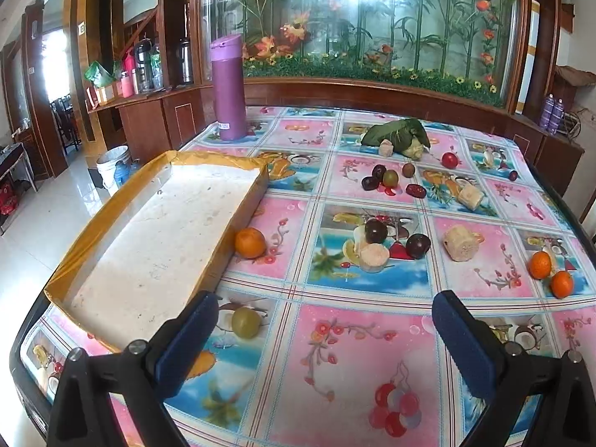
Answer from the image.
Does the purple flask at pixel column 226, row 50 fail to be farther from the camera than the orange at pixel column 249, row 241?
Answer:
no
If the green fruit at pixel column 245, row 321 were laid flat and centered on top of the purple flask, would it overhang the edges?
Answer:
no
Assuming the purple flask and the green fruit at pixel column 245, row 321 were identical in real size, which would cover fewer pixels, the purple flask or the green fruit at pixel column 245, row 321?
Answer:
the purple flask
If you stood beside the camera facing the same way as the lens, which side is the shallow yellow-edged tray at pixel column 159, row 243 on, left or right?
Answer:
left
